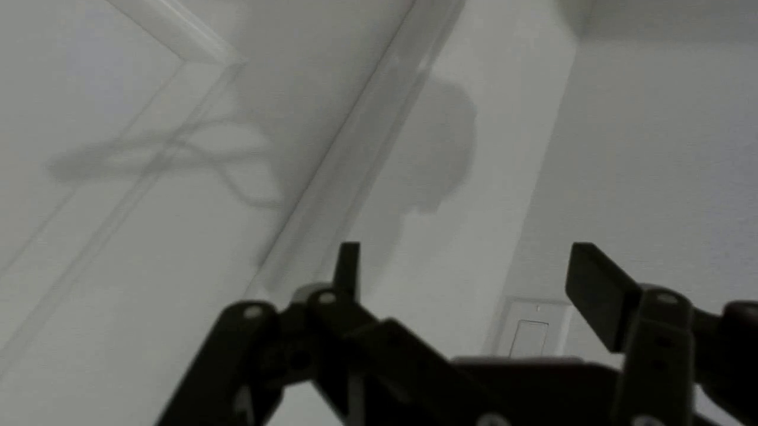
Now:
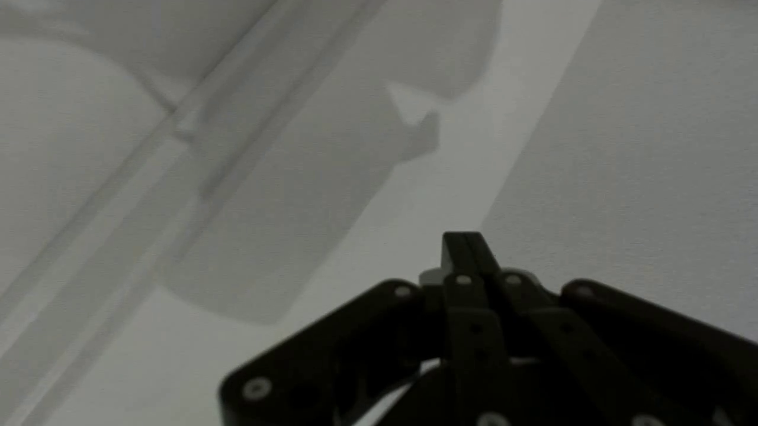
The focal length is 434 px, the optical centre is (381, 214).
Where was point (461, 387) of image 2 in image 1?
on the gripper
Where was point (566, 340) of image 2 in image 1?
on the gripper
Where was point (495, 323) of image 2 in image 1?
on the gripper
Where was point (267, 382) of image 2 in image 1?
on the gripper
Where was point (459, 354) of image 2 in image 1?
on the gripper
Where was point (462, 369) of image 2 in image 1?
on the gripper
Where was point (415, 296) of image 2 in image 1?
on the gripper
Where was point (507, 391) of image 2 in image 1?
on the gripper
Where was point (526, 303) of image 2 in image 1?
on the gripper
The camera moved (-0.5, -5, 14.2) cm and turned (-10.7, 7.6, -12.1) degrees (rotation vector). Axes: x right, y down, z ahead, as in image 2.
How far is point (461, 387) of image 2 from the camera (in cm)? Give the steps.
Same point in image 1: it moves with the camera, so can't triangulate
Depth by eye ≈ 7.7 cm
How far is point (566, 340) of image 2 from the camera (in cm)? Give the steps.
Same point in image 1: it moves with the camera, so can't triangulate
Depth by eye ≈ 9.3 cm
